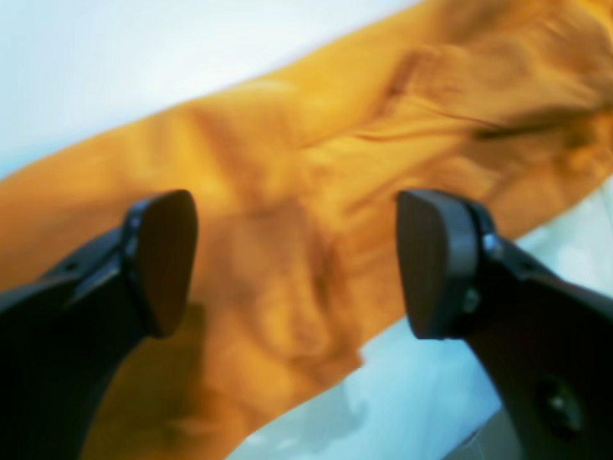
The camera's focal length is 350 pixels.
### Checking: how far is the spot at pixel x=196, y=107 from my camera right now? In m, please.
Roughly 0.148 m.

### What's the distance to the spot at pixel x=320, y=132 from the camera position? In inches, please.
It's about 6.7 in away.

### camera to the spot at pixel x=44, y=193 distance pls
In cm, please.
13.4 cm from the camera.

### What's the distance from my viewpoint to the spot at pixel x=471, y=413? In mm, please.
207 mm or so.

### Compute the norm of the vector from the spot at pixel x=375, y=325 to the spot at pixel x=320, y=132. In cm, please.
The distance is about 10.4 cm.

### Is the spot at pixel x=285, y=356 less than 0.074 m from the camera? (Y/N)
N

